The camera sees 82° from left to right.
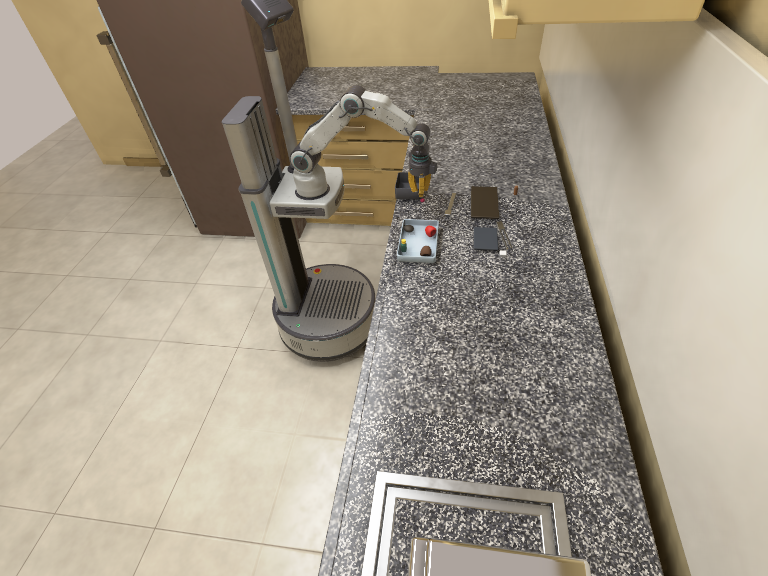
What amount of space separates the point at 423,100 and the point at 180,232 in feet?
6.700

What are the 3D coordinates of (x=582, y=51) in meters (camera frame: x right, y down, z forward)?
(0.832, -0.991, 1.859)

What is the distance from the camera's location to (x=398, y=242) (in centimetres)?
170.2

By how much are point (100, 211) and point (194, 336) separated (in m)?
1.805

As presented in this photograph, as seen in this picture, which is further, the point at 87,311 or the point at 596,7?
the point at 87,311

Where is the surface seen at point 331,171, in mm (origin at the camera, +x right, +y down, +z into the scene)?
(-242, -537, 2043)

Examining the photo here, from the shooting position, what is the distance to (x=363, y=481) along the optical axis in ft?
3.522

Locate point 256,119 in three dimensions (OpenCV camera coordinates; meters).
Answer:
(-0.501, -0.662, 1.741)

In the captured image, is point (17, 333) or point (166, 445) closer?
point (166, 445)

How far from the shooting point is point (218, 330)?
2.645 metres

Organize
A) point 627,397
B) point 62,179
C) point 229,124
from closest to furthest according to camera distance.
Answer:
point 627,397 < point 229,124 < point 62,179

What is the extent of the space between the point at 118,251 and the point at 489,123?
2.718 meters

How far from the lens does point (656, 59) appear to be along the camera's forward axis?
1155mm

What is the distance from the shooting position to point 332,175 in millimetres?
2018

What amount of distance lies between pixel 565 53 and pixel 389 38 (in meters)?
1.375

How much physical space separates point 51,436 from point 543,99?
11.460 ft

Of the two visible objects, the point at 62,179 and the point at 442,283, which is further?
the point at 62,179

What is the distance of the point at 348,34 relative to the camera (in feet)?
10.130

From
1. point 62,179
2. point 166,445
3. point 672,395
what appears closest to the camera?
point 672,395

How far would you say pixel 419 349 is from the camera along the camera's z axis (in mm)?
1341

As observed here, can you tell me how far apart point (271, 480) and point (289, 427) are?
25.9 centimetres

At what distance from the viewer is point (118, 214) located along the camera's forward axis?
11.733 feet

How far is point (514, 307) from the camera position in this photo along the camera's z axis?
4.714ft
